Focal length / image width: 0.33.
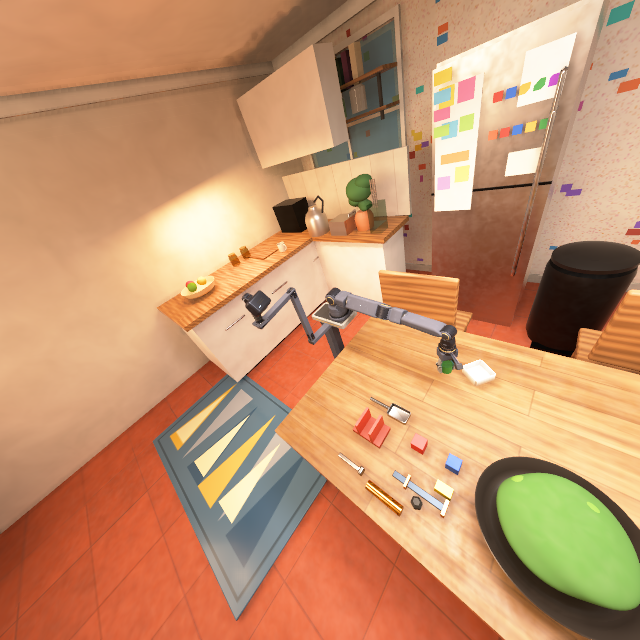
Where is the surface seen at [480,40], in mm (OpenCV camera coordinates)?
(1209, -2105, 1756)

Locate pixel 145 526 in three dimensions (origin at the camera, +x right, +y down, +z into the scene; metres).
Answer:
(-1.329, 1.573, 1.776)

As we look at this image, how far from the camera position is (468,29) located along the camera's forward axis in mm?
1759

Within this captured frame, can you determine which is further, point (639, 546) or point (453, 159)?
point (453, 159)

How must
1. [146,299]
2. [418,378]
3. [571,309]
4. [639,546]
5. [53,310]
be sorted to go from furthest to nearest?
1. [146,299]
2. [53,310]
3. [571,309]
4. [418,378]
5. [639,546]

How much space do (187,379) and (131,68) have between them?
295.1 cm

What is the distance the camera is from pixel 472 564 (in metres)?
0.704

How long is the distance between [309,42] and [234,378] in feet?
11.800

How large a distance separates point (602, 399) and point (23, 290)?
3622mm

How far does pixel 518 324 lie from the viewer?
7.122 feet

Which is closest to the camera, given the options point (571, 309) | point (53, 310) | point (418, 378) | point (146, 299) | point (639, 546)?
point (639, 546)

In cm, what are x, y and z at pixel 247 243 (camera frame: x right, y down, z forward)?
(-96.7, -102.1, 311.1)

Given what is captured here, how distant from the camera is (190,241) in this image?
261.4 centimetres

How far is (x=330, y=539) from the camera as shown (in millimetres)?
1416

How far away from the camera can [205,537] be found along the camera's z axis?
159.3 centimetres

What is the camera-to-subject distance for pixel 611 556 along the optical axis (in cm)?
55.3

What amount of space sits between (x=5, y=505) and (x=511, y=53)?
16.180ft

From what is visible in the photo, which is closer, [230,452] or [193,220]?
[230,452]

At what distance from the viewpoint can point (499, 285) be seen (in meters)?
2.002

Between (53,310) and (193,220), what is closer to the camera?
(53,310)

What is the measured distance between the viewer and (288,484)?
1692 millimetres

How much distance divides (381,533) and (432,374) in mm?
1011

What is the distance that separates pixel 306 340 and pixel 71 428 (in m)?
2.453
